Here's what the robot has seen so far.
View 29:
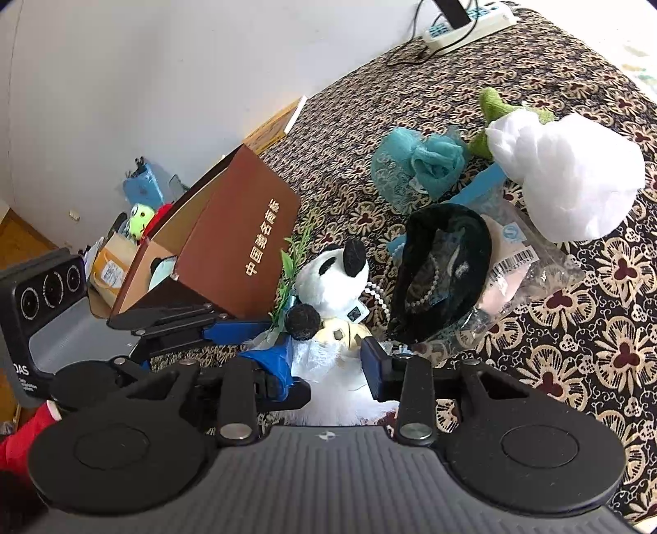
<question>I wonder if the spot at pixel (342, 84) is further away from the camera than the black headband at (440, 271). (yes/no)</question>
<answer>yes</answer>
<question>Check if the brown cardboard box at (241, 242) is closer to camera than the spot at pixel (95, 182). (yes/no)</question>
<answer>yes</answer>
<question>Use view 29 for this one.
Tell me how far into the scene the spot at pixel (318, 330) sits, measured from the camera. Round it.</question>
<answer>I'd say 6 in.</answer>
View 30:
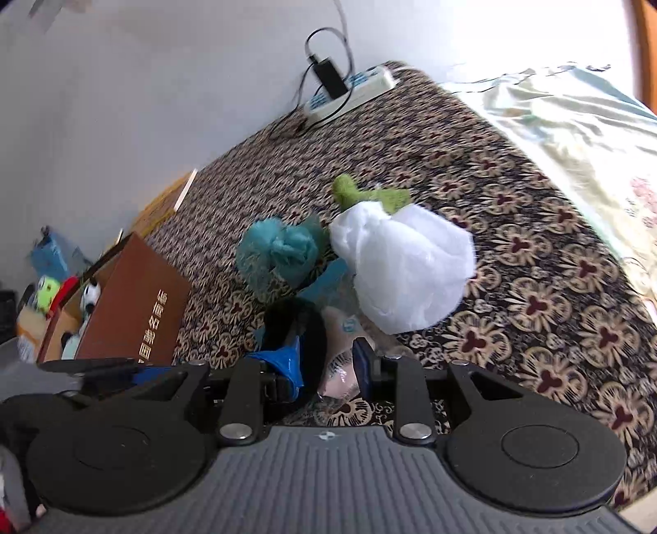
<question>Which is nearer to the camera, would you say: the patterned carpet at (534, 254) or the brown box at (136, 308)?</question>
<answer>Pretty sure it's the patterned carpet.</answer>
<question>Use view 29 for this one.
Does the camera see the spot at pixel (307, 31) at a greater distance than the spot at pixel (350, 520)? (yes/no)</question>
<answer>yes</answer>
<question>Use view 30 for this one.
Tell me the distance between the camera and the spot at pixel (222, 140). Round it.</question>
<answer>It's roughly 27 in from the lens.</answer>
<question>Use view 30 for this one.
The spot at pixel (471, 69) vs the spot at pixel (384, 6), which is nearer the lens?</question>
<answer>Closer: the spot at pixel (384, 6)</answer>
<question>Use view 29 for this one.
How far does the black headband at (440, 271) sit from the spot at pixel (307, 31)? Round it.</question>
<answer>~27 in</answer>
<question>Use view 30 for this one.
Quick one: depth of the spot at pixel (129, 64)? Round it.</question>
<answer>Around 20 in.</answer>
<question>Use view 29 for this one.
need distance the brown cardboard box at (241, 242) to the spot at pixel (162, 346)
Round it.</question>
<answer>The distance is about 6 in.</answer>
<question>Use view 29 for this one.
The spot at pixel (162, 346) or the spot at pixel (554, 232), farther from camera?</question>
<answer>The spot at pixel (162, 346), by depth.</answer>
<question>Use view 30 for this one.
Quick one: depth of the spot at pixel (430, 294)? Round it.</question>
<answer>Roughly 6 in from the viewpoint.</answer>
